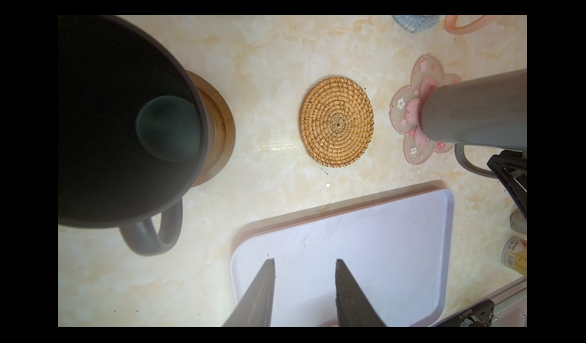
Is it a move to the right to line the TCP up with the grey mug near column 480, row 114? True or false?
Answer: True.
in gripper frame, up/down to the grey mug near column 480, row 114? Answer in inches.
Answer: up: 2.0
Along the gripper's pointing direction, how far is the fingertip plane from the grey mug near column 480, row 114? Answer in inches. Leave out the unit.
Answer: 5.1
